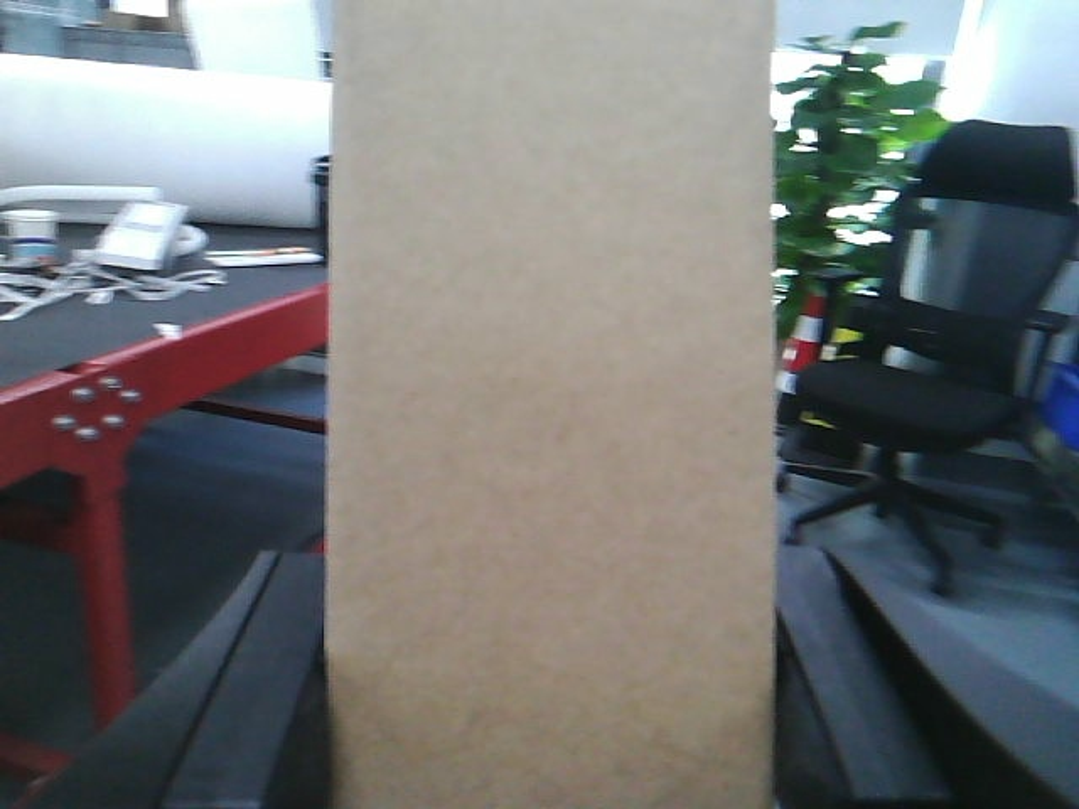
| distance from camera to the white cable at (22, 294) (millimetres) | 1235 |
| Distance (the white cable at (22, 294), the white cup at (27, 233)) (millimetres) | 258 |
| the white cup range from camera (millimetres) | 1431 |
